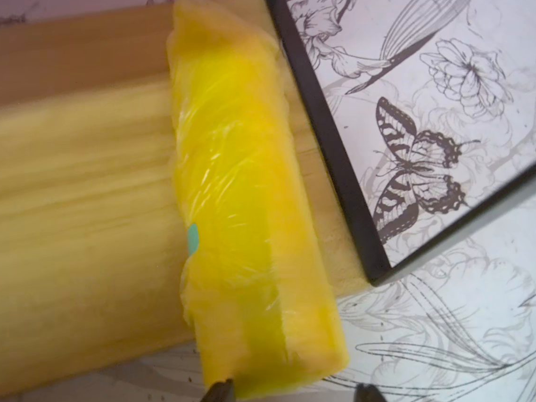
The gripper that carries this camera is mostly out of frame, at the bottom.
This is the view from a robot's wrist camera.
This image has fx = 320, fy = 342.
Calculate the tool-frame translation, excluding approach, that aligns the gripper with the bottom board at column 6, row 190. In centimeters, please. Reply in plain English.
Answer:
Aligning the claw with the bottom board at column 6, row 190 in gripper coordinates takes 13.9 cm to the left and 3.2 cm up.
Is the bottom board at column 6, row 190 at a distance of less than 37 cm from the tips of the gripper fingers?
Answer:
Yes.
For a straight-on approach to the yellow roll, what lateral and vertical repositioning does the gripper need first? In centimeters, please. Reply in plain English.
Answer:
Shift it 1.8 cm to the left and 4.0 cm up.
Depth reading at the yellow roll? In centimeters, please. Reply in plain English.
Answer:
Somewhere near 10.9 cm.
